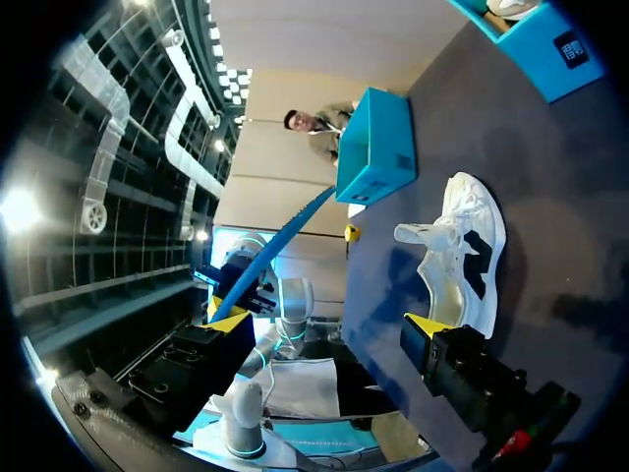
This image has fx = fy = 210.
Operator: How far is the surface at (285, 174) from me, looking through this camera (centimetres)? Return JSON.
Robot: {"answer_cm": 224.9}
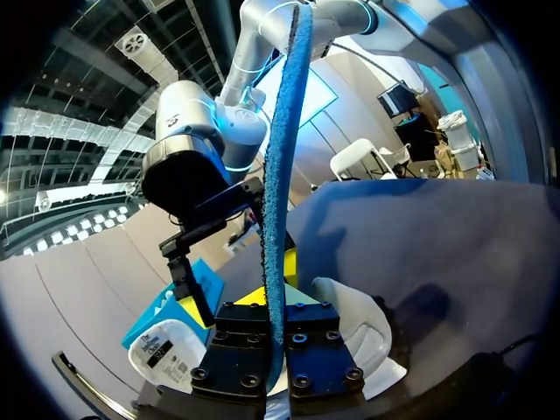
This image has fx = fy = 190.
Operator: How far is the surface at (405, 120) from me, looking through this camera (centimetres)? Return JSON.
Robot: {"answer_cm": 178.0}
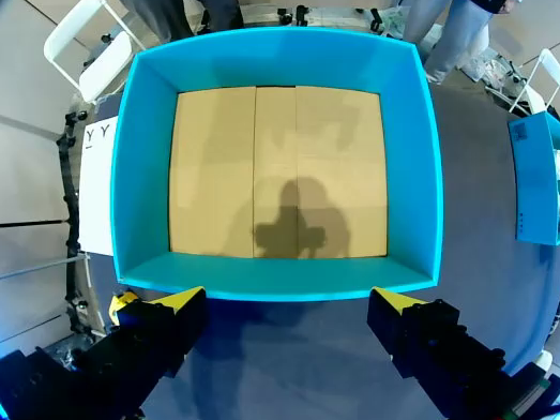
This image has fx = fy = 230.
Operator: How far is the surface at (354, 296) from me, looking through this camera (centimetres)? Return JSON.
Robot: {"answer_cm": 20.2}
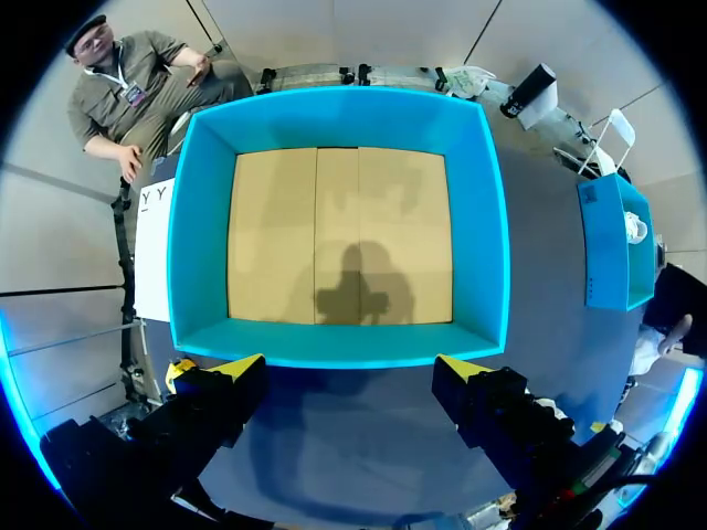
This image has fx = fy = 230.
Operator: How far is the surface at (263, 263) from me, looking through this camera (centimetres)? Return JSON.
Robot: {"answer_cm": 33.8}
